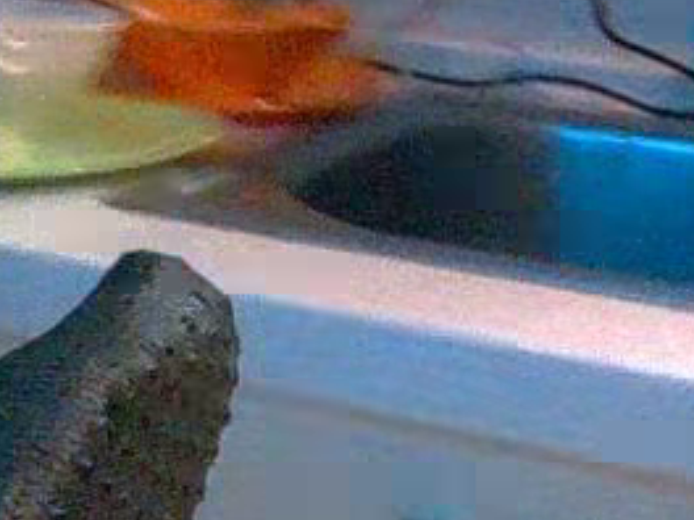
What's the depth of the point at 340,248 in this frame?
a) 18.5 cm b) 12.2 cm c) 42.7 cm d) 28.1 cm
c
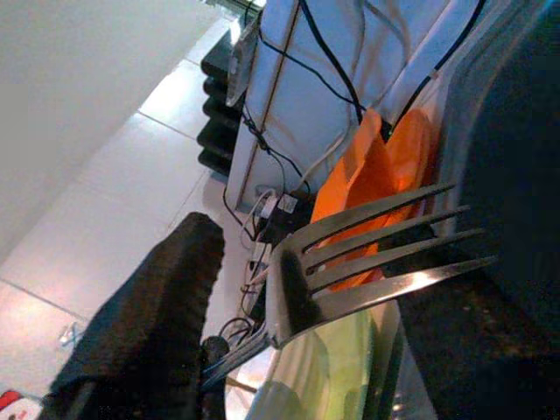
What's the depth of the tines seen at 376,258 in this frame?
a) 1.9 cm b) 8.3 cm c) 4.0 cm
b
